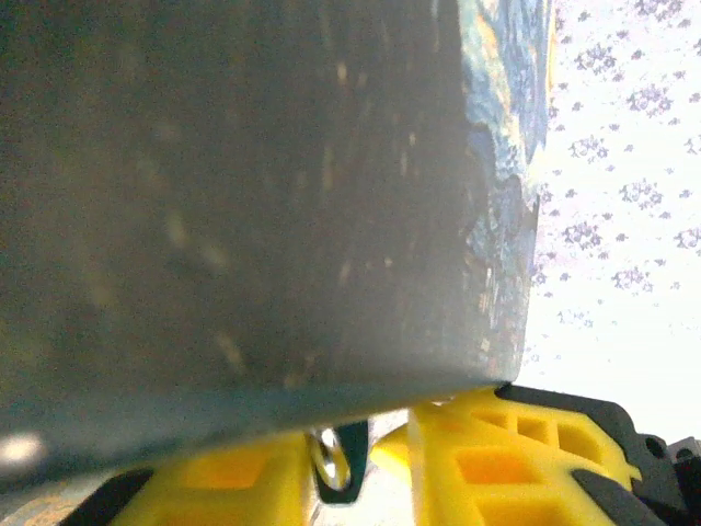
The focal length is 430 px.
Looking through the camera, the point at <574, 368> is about 603 millimetres away.
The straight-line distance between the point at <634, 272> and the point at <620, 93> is 235 millimetres.
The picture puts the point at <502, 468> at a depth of 71 millimetres.
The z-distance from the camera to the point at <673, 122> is 533 millimetres.
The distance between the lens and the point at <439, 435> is 73 millimetres.
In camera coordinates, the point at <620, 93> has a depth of 555 millimetres.
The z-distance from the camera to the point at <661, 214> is 545 millimetres.
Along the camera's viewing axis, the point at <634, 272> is 563 millimetres out.
